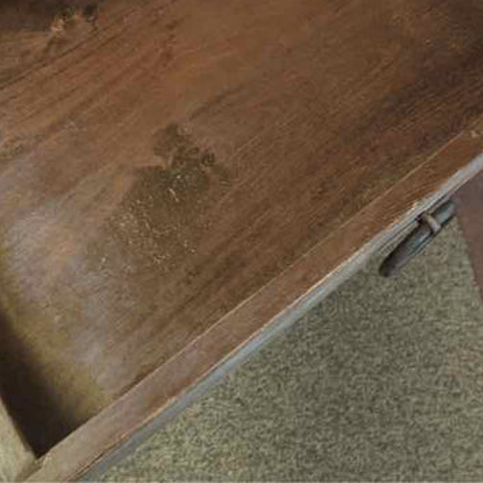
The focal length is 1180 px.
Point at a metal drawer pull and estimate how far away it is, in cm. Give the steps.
Location: (419, 237)
Edge pixels: (382, 274), (455, 202)
Span in the image = √((455 − 382)² + (274 − 202)²) = 103 px
Real span ≈ 6.0 cm
Distance from the camera = focal length × real span ÷ span in the image = 1180 × 6.0 ÷ 103 = 68.7 cm
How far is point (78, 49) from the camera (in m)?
0.606
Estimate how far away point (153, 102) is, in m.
0.593
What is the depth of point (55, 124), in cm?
58.7
